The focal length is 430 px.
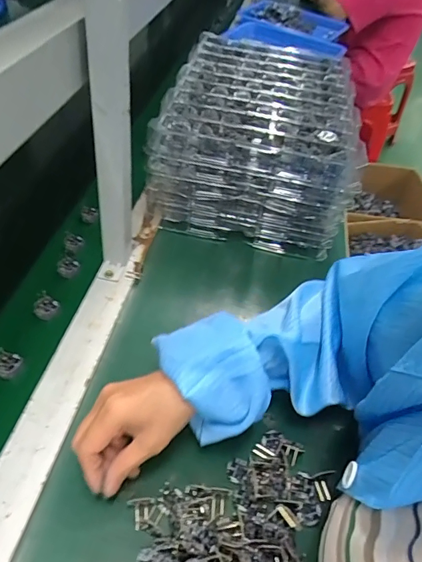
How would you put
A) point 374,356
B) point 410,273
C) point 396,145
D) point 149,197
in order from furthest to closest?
point 396,145 > point 149,197 > point 374,356 > point 410,273

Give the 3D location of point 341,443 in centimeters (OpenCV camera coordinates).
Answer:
(14.0, 17.5, 46.3)

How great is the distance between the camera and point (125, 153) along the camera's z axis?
0.485 meters

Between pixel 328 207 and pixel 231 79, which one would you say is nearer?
pixel 328 207

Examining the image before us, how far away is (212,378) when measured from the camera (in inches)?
14.87

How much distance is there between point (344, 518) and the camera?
0.306 m

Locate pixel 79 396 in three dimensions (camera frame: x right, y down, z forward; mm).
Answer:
(-141, 124, 461)

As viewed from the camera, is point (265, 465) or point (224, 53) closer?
point (265, 465)

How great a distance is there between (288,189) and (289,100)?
175 mm

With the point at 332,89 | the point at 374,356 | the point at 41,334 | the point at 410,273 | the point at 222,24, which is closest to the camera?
the point at 410,273

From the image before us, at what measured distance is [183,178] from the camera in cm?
58.9

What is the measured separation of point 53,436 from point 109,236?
25.3 centimetres

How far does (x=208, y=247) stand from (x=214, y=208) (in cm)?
6.9

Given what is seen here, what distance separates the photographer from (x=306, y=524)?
396 millimetres

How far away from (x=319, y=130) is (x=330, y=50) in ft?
2.781

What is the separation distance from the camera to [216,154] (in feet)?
1.855

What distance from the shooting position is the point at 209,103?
0.614 metres

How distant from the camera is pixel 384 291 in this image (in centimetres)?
35.3

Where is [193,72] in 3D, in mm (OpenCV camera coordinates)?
(-28, -332, 685)

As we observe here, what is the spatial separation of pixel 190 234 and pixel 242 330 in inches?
11.37

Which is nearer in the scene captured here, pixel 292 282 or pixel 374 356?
pixel 374 356

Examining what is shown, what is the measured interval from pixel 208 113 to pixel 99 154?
190mm

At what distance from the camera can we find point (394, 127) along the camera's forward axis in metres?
2.285
